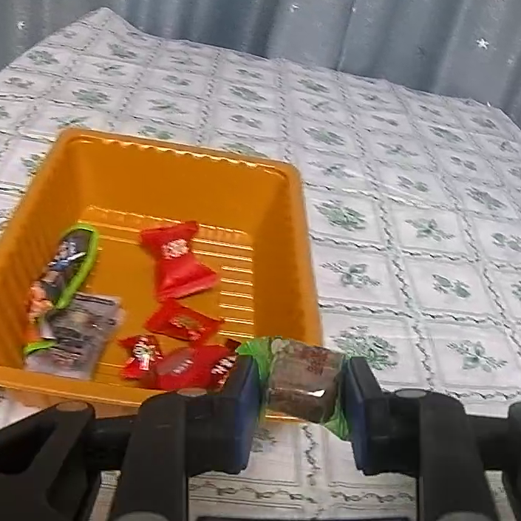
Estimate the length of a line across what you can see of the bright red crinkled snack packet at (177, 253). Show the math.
Real size ≈ 5.7 cm
Endpoints: (169, 226), (189, 294)
Apparent size = √((189 − 169)² + (294 − 226)²) = 71 px
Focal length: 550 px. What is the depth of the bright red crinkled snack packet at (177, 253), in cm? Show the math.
Depth = focal length × real size / apparent size = 550 × 5.7 / 71 = 44.2 cm
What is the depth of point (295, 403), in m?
0.13
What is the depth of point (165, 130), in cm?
60.9
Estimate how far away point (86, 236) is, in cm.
38.5
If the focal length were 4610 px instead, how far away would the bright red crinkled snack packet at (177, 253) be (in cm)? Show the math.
Depth = focal length × real size / apparent size = 4610 × 5.7 / 71 = 370.1 cm
